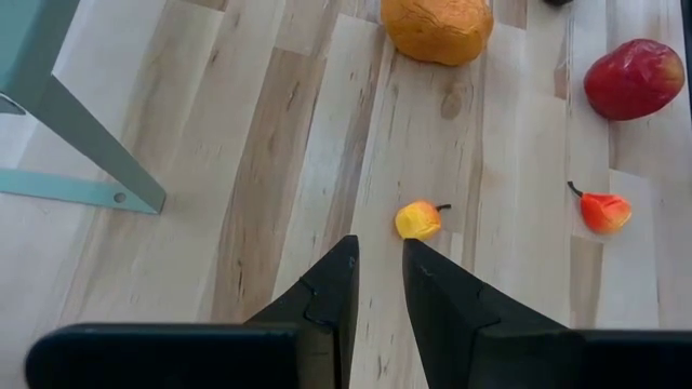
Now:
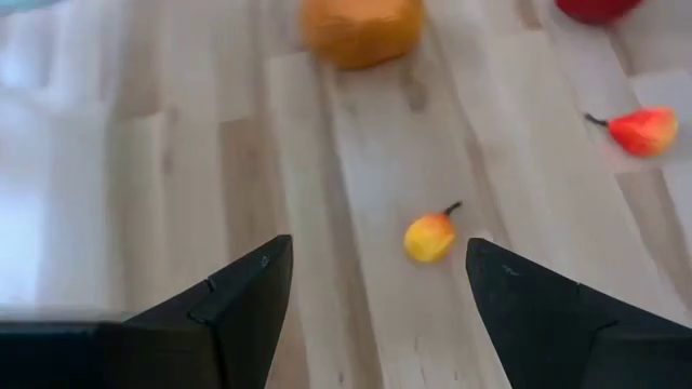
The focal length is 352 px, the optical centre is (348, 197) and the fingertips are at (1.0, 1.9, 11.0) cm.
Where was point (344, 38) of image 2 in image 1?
[417, 27]
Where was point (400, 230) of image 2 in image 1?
[396, 206]
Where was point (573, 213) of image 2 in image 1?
[530, 250]
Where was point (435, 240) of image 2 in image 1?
[423, 224]
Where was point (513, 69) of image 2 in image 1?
[531, 121]
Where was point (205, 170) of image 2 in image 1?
[248, 81]
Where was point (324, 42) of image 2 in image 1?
[399, 23]
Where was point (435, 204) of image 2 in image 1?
[431, 198]
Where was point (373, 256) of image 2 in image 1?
[365, 217]
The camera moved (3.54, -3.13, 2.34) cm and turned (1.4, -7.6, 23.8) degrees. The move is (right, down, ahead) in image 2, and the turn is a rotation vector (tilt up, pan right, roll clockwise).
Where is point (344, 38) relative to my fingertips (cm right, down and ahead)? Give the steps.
Same point in image 1: (417, 27)
Lens distortion: small
With the camera's turn undone = (417, 27) rotated by (-1.4, 7.6, -23.8) degrees = (390, 11)
Disparity in x = 390 - 344 = 46 px
Pixels from centre = 390 - 348 = 42 px
Depth = (focal length · move right - pixels from centre · move ahead) / disparity = (352 · 3.54 - 42 · 2.34) / 46 = (1246.08 - 98.28) / 46 = 1147.8 / 46 = 25.0 cm
Right of the camera = (x - centre x) · depth / focal length = (344 - 348) · 25.0 / 352 = -0.3 cm
Down from the camera = (y - centre y) · depth / focal length = (38 - 197) · 25.0 / 352 = -11.3 cm
From the fingertips = (right, down, depth) - fingertips = (-0.3, -11.3, 25.0) - (1.0, 1.9, 11.0) = (-1.3, -13.2, 14.0) cm
Between the fingers? no
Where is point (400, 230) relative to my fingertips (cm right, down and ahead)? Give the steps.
Same point in image 1: (396, 206)
Lens distortion: small
With the camera's turn undone = (396, 206) rotated by (-1.4, 7.6, -23.8) degrees = (445, 184)
Disparity in y = 184 - 230 = -46 px
Pixels from centre = 184 - 197 = -13 px
Depth = (focal length · move down - pixels from centre · move ahead) / disparity = (352 · (-3.13) - (-13) · 2.34) / (-46) = (-1101.76 - (-30.42)) / (-46) = -1071.34 / (-46) = 23.3 cm
Right of the camera = (x - centre x) · depth / focal length = (400 - 348) · 23.3 / 352 = 3.4 cm
Down from the camera = (y - centre y) · depth / focal length = (230 - 197) · 23.3 / 352 = 2.2 cm
From the fingertips = (right, down, depth) - fingertips = (3.4, 2.2, 23.3) - (1.0, 1.9, 11.0) = (2.4, 0.3, 12.3) cm
Between the fingers? no
